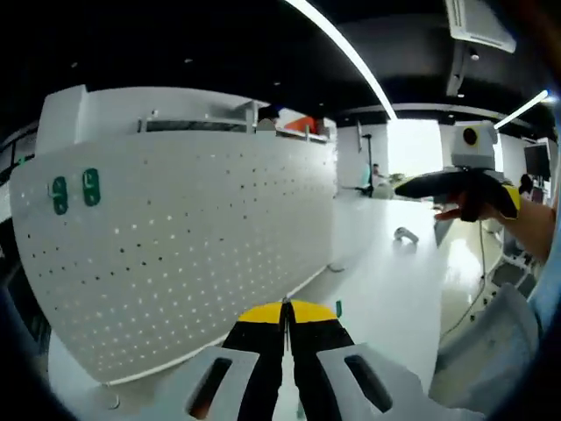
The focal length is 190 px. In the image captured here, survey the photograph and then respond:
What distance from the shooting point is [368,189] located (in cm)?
200.2

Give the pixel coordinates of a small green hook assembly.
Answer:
[338,308]

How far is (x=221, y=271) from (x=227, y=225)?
78 millimetres

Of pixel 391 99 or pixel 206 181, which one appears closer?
pixel 206 181

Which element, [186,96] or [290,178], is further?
[186,96]

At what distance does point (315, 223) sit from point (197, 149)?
0.34 m

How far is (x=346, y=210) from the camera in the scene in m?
1.30

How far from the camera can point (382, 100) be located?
301.4cm

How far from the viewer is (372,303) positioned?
0.37 meters

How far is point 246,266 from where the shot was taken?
32.8 centimetres

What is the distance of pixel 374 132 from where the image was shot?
15.496ft

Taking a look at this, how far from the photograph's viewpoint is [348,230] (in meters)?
0.90

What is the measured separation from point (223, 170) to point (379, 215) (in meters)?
1.16

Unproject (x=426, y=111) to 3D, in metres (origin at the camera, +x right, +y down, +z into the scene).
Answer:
(3.835, -2.727, 3.296)

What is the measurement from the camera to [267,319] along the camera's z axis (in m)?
0.08

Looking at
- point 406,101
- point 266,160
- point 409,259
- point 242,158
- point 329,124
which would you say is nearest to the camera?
point 242,158

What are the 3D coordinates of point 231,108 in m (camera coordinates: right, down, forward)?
(-0.895, -1.844, 2.800)

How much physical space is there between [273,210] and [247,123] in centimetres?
253.3
